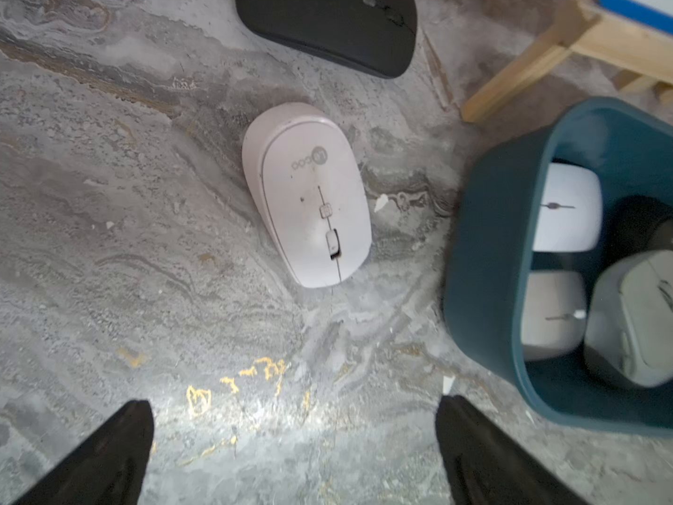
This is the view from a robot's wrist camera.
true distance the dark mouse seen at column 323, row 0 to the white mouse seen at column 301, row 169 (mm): 89
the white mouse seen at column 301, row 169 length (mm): 95
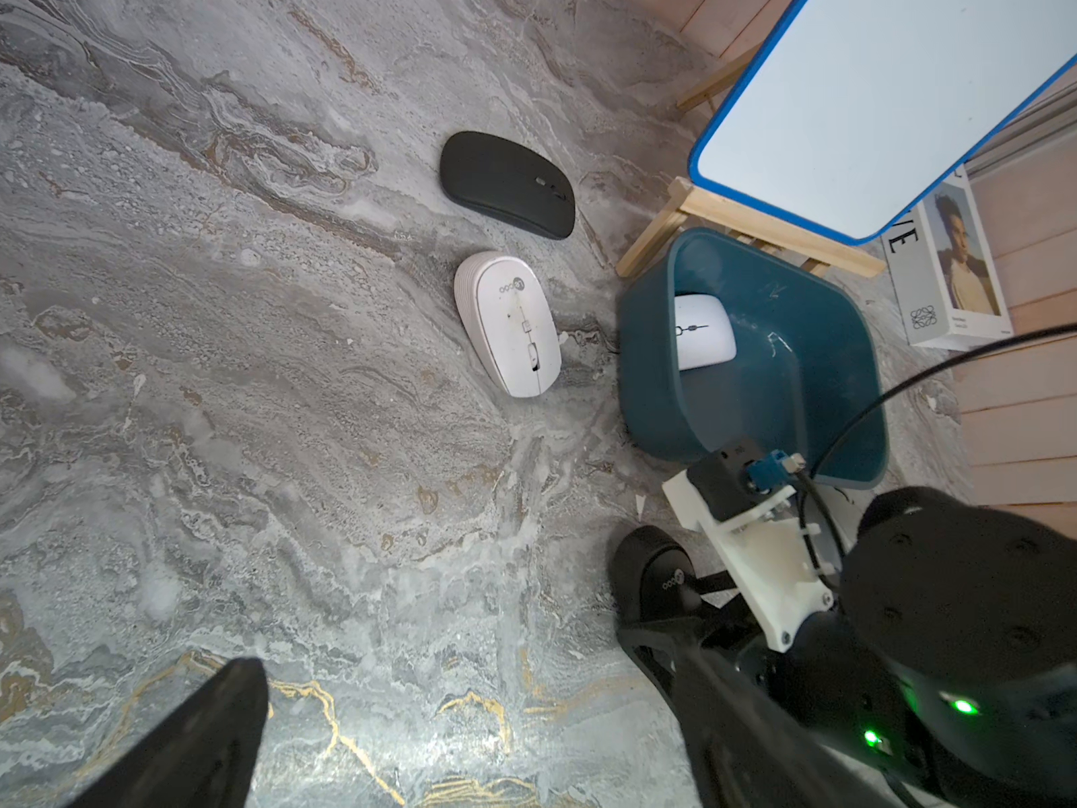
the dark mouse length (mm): 104
